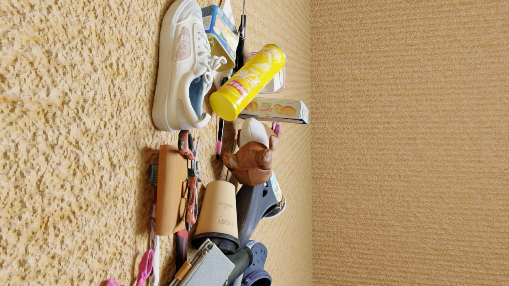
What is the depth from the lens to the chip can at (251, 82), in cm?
81.5
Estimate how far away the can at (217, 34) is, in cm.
71.8
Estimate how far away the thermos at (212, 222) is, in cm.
71.6
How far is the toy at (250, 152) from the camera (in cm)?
85.2
